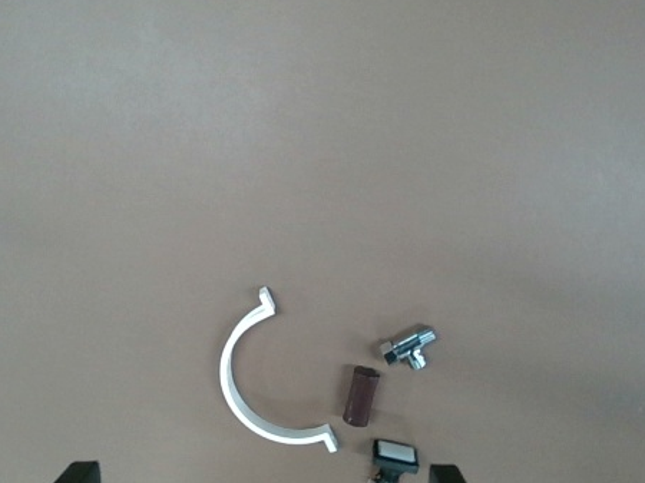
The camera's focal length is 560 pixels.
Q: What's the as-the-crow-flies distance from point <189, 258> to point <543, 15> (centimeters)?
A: Straight line: 43.3 centimeters.
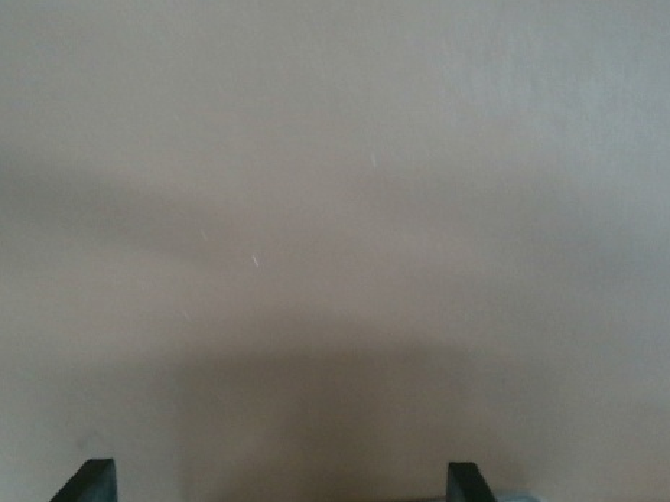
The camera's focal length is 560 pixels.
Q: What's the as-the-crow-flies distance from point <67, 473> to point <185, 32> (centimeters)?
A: Straight line: 31.6 centimeters.
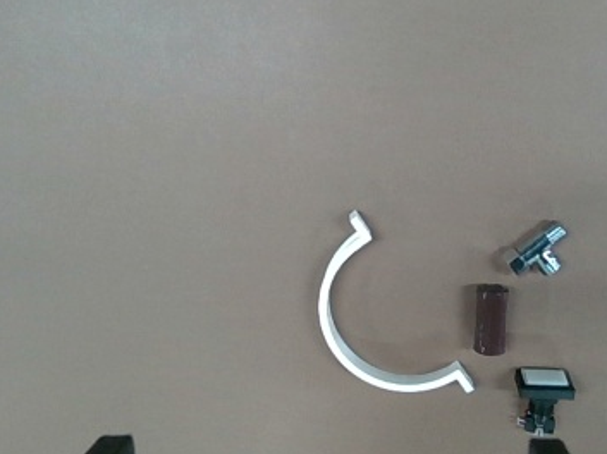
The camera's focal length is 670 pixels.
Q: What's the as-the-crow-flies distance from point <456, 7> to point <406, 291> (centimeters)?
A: Straight line: 26.0 centimeters.
